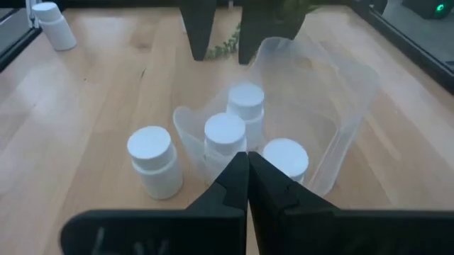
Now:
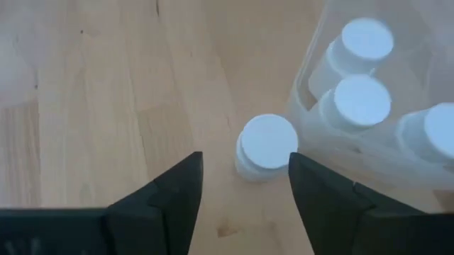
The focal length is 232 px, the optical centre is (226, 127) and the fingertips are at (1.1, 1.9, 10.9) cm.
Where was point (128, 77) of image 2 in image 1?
[99, 110]
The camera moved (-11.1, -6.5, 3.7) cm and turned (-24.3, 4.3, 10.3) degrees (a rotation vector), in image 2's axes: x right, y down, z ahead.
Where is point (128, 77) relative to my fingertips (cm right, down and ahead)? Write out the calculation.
Match in image 1: (99, 110)
Lens distortion: small
Corrected for the turn = (99, 110) rotated by (24.3, -4.3, -10.3) degrees = (48, 29)
Shift in x = 48 − 128 = -80 px
Pixels from centre = 48 − 226 = -178 px
Depth = (focal length × move right − pixels from centre × move ahead) ÷ shift = (232 × (-11.1) − (-178) × 3.7) ÷ (-80) = (-2575.2 − (-658.6)) ÷ (-80) = -1916.6 ÷ (-80) = 24.0 cm
Right of the camera = (x − centre x) × depth ÷ focal length = (128 − 226) × 24.0 ÷ 232 = -10.1 cm
Down from the camera = (y − centre y) × depth ÷ focal length = (77 − 127) × 24.0 ÷ 232 = -5.2 cm
Offset = (right, down, depth) − fingertips = (-10.1, -5.2, 24.0) − (1.1, 1.9, 10.9) = (-11.2, -7.1, 13.1) cm
Between the fingers? no
